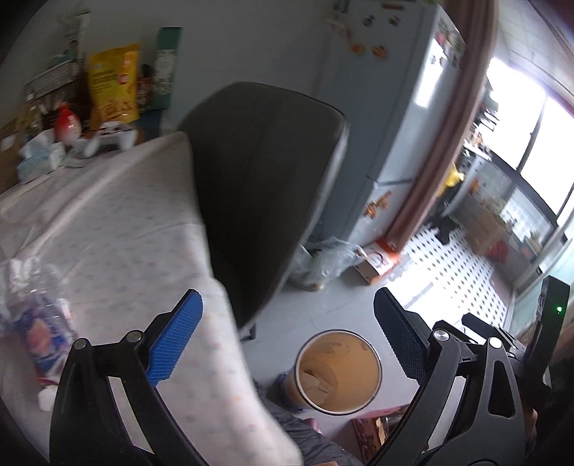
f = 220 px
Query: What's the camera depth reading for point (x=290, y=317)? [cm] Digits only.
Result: 97.3
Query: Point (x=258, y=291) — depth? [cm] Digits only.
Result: 45.2
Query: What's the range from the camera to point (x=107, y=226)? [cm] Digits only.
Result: 24.2
